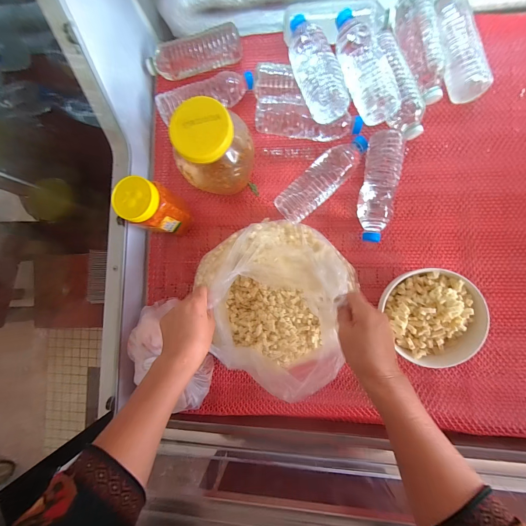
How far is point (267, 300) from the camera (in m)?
0.382
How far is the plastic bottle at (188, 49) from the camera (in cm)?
53.4
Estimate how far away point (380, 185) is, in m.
0.453
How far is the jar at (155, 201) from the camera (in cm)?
45.9
